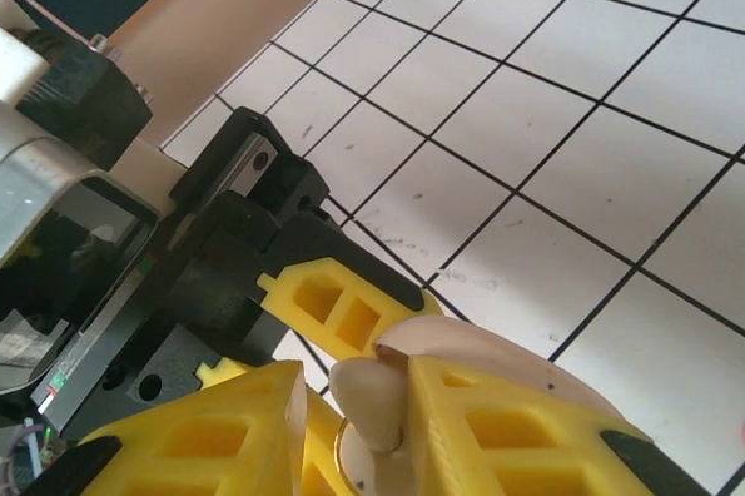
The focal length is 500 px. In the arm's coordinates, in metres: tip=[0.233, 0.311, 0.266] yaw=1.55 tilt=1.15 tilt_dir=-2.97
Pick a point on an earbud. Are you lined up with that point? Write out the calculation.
Earbud: at (371, 410)
Going straight down, the gripper lands at: (363, 389)
Offset right in the picture: about 0.001 m
Offset up in the picture: about -0.003 m
Picture right, in the arm's axes = (cos(yaw), sin(yaw)) = (cos(1.55), sin(1.55)) = (0.021, 1.000)
Picture up, in the arm's axes = (-sin(yaw), cos(yaw)) = (-1.000, 0.021)
Move = offset right * picture right + offset up * picture up = 0.001 * (0.021, 1.000) + (-0.003) * (-1.000, 0.021) = (0.003, 0.001) m
New position = tip + move = (0.233, 0.311) + (0.003, 0.001) = (0.236, 0.312) m
Length of the move = sqrt(0.003^2 + 0.001^2) = 0.003 m
Lined up (within 0.02 m)? 0.003 < 0.02, so yes
